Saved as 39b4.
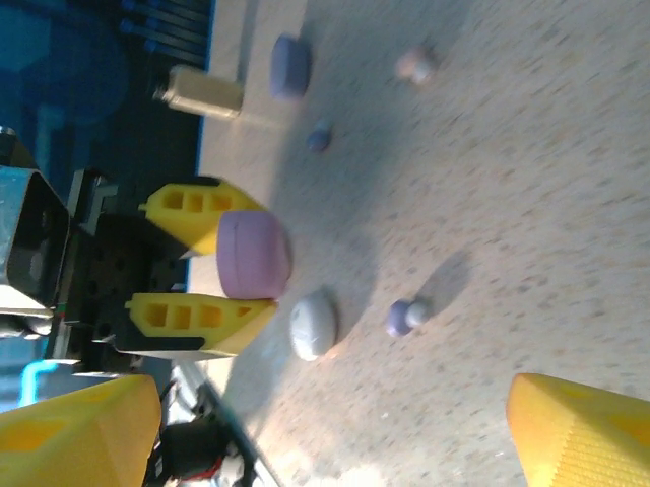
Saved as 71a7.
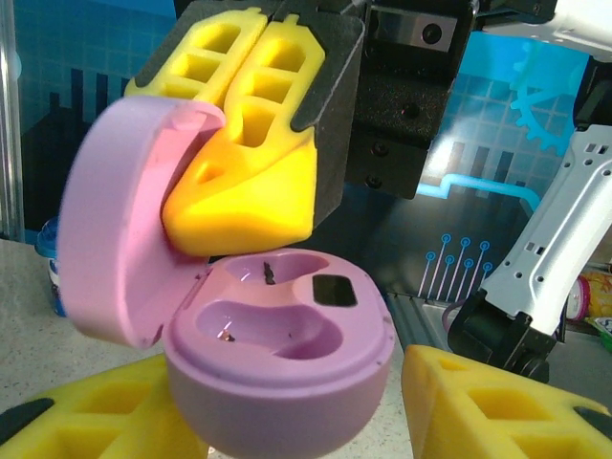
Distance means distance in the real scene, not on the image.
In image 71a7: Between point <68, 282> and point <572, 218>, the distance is 0.39 m.
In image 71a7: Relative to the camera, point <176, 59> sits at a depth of 0.10 m.
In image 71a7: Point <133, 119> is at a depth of 0.06 m.
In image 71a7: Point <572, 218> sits 0.33 m from the camera.
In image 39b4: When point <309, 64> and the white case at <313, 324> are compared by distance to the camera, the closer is the white case at <313, 324>.
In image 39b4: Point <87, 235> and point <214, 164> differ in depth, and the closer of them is point <87, 235>.
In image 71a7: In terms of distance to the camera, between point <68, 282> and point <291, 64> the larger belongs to point <291, 64>.
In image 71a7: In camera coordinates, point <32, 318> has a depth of 0.45 m.
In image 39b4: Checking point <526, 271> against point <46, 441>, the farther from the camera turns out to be point <526, 271>.
